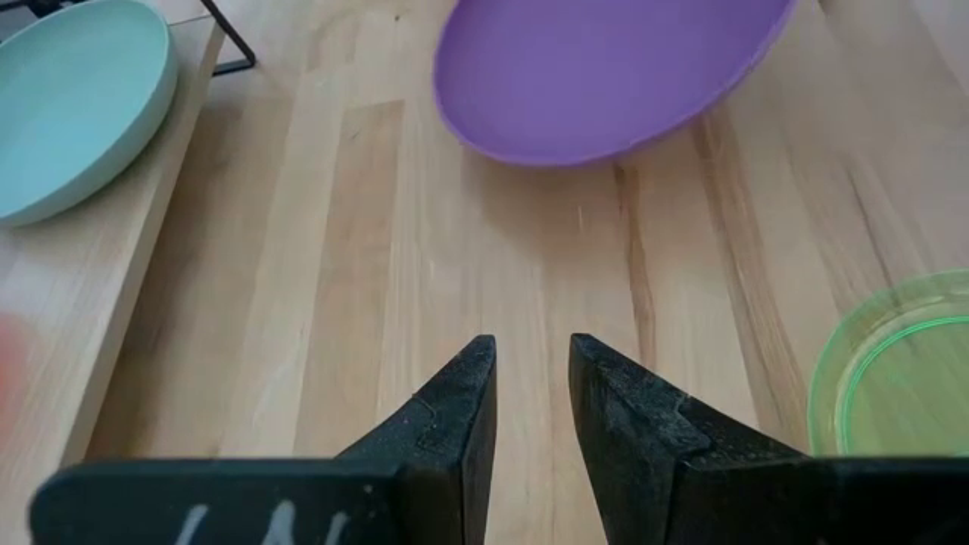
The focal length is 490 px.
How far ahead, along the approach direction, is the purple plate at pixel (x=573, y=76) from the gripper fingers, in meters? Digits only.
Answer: 0.202
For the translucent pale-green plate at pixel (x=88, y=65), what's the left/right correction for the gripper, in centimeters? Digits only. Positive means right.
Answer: -30.7
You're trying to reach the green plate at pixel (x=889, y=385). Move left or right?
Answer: right
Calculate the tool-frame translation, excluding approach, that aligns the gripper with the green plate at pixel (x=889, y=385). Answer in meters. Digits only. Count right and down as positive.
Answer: (+0.164, +0.061)
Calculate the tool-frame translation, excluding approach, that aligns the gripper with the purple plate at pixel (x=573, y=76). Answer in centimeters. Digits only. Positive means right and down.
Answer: (+3.7, -6.8)
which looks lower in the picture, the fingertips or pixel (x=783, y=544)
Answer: pixel (x=783, y=544)
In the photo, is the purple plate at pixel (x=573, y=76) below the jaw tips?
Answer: no
